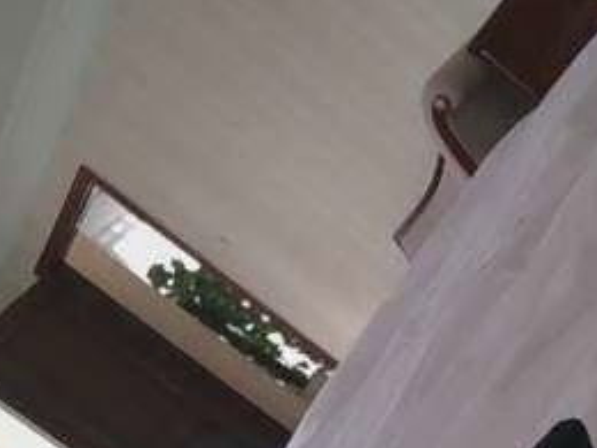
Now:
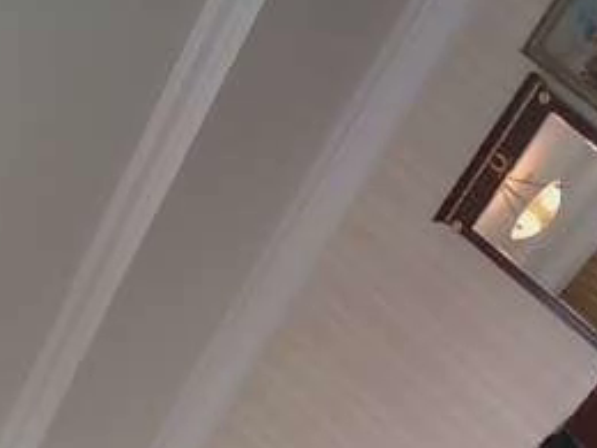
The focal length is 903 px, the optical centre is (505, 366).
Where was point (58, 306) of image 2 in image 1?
out of view
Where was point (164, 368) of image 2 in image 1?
out of view
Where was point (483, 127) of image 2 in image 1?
out of view
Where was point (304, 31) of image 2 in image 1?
out of view
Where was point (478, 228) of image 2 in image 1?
out of view
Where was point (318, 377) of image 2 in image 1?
out of view
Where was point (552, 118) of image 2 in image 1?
out of view
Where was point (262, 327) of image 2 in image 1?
out of view
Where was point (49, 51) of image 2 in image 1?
out of view
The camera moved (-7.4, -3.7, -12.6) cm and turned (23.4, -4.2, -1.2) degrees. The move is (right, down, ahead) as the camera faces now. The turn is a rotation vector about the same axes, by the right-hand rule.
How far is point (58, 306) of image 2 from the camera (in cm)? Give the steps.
Match in image 1: out of view, so can't triangulate
Depth by eye ≈ 334.3 cm
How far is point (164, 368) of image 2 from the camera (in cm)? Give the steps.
Match in image 1: out of view, so can't triangulate
Depth by eye ≈ 411.6 cm
